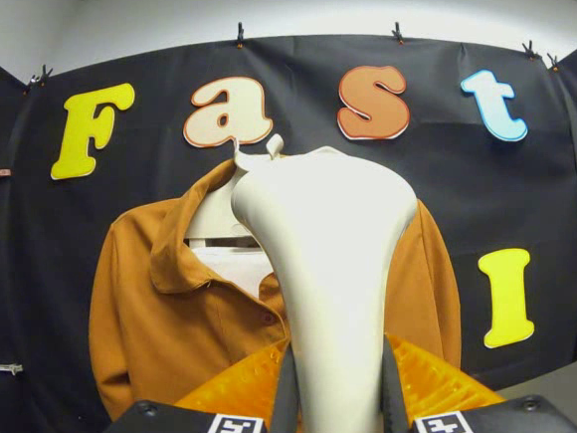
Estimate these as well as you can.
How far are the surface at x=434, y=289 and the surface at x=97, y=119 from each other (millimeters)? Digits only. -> 959
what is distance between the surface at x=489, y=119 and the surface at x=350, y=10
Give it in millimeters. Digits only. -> 808
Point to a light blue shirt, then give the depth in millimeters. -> not visible
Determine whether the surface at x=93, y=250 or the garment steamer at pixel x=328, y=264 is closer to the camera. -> garment steamer at pixel x=328, y=264
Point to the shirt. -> x=164, y=315
